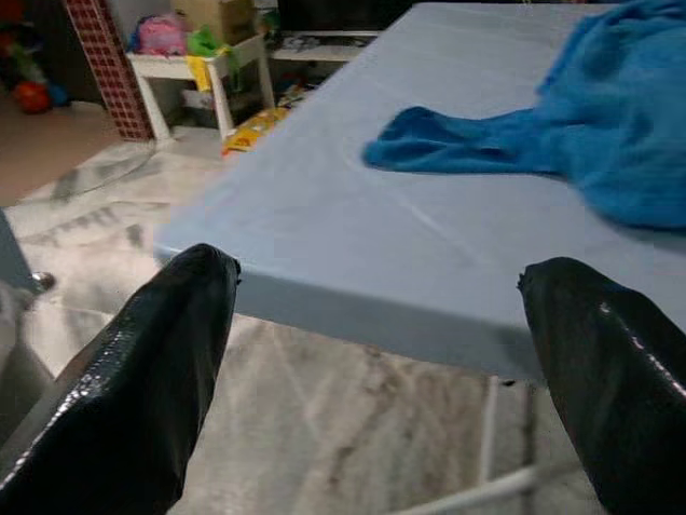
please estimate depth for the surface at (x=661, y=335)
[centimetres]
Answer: It's about 6.4cm away.
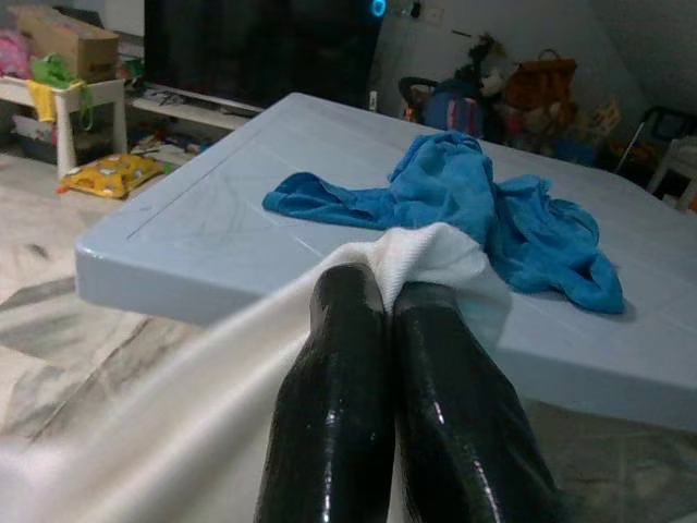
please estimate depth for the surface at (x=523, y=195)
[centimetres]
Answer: It's about 48.3cm away.
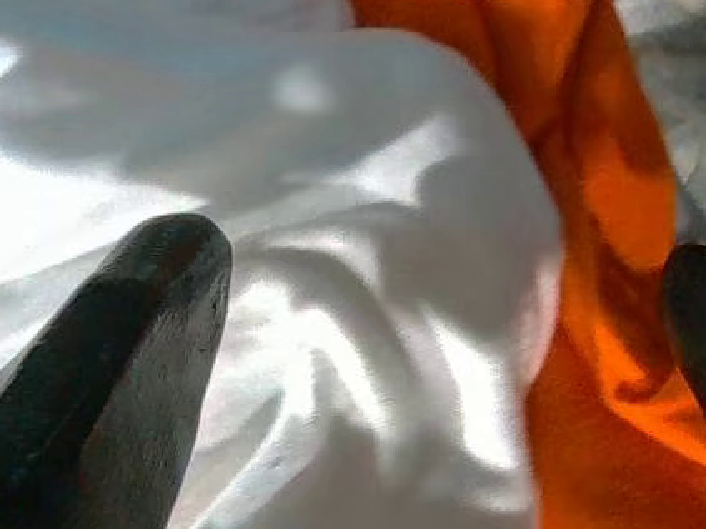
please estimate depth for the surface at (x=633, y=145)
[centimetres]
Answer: It's about 13.3cm away.
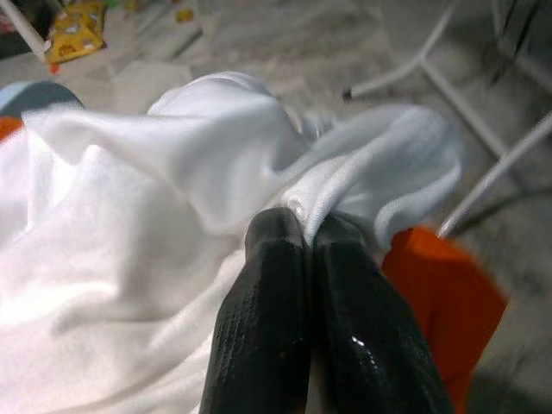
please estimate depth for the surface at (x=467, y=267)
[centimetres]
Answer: It's about 18.3cm away.
